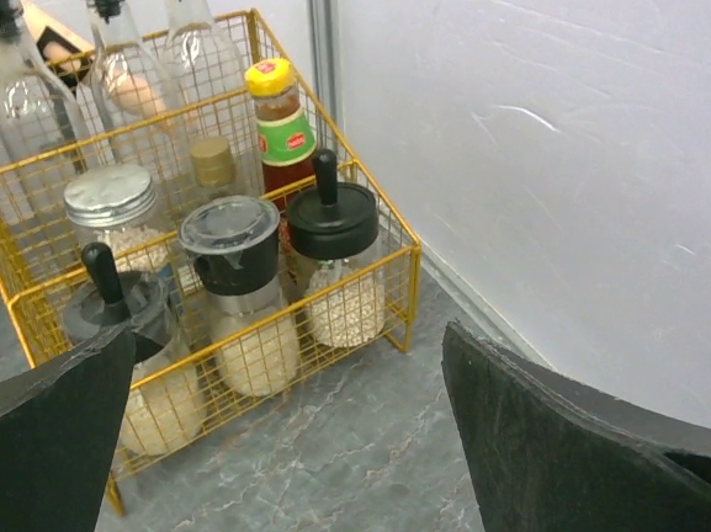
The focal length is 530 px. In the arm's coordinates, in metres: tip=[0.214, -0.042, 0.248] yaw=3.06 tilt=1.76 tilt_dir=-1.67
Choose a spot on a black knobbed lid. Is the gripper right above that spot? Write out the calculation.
Black knobbed lid: pixel (330, 212)
Going straight down, the gripper lands: below the image
Gap right in the image ≈ 0.017 m
Gap up in the image ≈ 0.195 m
Image right, in the arm's axes = (cos(yaw), sin(yaw)) = (cos(3.06), sin(3.06)) = (-0.997, 0.082)
Image up, in the arm's axes = (-sin(yaw), cos(yaw)) = (-0.082, -0.997)
Move = gap right × image right + gap up × image up = 0.017 × (-0.997, 0.082) + 0.195 × (-0.082, -0.997) = (-0.033, -0.193) m
Goal = tip + move = (0.214, -0.042) + (-0.033, -0.193) = (0.181, -0.235) m
Length of the move = √((-0.033)² + (-0.193)²) = 0.196 m
Lined up (within 0.02 m)? 0.196 ≥ 0.02, so no
